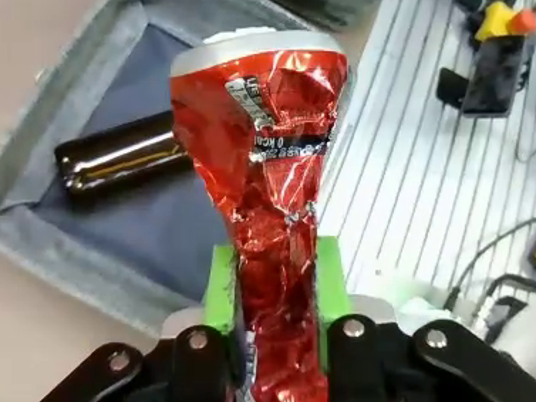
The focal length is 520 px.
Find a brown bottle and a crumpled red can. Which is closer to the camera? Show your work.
Brown bottle: pixel (121, 155), depth ≈ 39.1 cm
Crumpled red can: pixel (265, 135), depth ≈ 13.0 cm
Depths: 13.0 < 39.1
Answer: crumpled red can
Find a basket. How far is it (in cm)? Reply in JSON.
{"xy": [50, 149], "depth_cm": 41.3}
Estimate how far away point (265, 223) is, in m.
0.138
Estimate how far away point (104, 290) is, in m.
0.357
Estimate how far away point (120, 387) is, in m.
0.093
